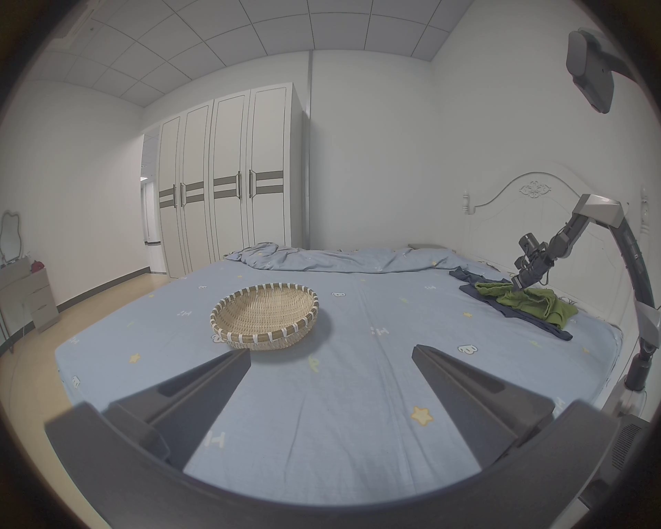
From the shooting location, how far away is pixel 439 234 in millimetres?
1879

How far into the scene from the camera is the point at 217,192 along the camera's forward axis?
4.439 ft

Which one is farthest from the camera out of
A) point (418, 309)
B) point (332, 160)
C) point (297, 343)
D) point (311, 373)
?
point (332, 160)

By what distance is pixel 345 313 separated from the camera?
52.8 cm

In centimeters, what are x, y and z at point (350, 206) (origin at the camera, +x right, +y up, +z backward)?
(20.3, 62.2, -185.5)

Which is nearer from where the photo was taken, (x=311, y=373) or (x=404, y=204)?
(x=311, y=373)

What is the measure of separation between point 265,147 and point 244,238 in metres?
0.789

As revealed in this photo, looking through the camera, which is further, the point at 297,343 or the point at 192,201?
the point at 192,201

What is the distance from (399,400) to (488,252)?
1.359m

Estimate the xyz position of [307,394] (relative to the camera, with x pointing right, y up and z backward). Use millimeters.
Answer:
(-40, -223, -262)

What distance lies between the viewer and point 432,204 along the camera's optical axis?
1809mm

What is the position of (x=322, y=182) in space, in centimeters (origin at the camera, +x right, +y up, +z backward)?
(-9.8, 87.0, -179.7)

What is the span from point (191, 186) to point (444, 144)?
104.49 inches

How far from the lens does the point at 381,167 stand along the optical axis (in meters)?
1.735

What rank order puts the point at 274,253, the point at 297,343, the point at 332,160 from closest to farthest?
1. the point at 297,343
2. the point at 274,253
3. the point at 332,160

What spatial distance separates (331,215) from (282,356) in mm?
1702

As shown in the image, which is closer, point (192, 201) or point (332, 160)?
point (192, 201)

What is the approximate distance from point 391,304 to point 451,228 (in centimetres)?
158.2

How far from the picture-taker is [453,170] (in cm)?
142.6

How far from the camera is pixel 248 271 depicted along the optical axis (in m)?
0.923

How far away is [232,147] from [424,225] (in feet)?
6.851

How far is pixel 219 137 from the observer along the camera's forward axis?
1.222m

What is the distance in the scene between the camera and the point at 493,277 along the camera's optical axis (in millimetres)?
816
